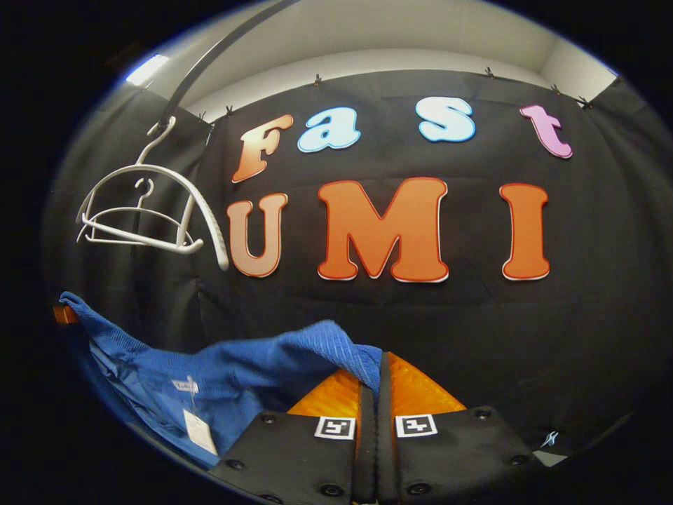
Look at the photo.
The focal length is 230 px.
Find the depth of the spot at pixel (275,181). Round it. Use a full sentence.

The spot at pixel (275,181) is at a depth of 0.73 m.

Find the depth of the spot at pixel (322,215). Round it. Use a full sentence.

The spot at pixel (322,215) is at a depth of 0.64 m.

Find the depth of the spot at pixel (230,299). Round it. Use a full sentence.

The spot at pixel (230,299) is at a depth of 0.82 m.

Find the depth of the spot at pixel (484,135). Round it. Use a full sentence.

The spot at pixel (484,135) is at a depth of 0.46 m.

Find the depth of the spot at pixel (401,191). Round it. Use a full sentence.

The spot at pixel (401,191) is at a depth of 0.55 m.

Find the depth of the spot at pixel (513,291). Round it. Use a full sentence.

The spot at pixel (513,291) is at a depth of 0.42 m.

